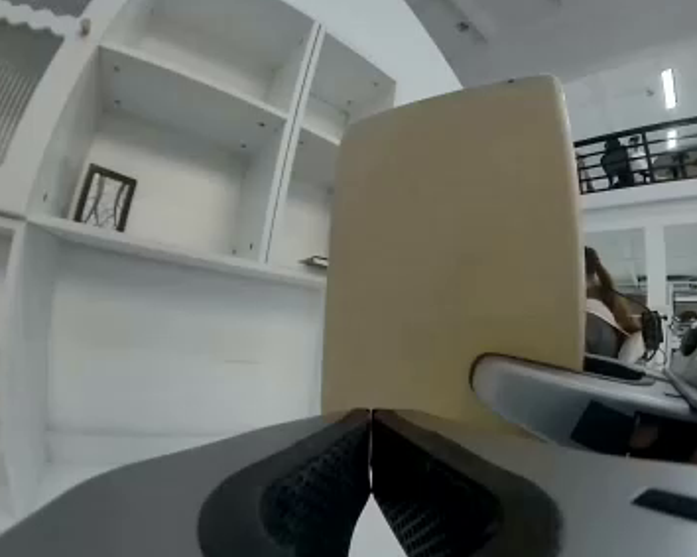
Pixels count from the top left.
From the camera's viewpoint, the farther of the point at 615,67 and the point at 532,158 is the point at 615,67.
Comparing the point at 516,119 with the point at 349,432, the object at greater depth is the point at 516,119.
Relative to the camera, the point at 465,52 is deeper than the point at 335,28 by 312 cm.
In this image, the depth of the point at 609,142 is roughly 315 cm.
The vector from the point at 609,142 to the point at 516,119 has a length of 509 cm.
